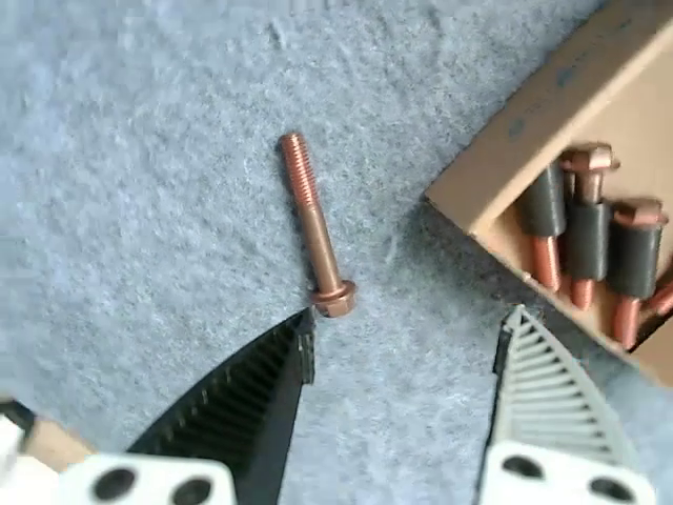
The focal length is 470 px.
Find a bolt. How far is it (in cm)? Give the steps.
Pixel: (311, 226)
Edge pixels: (300, 135), (338, 316)
Size in the image = sqrt((338 - 300)^2 + (316 - 135)^2) = 185 px
Physical size: about 7.5 cm
Depth = focal length * physical size / size in the image = 470 * 7.5 / 185 = 19.1 cm
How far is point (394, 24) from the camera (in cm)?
17.3
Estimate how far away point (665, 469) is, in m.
0.263
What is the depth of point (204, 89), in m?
0.174
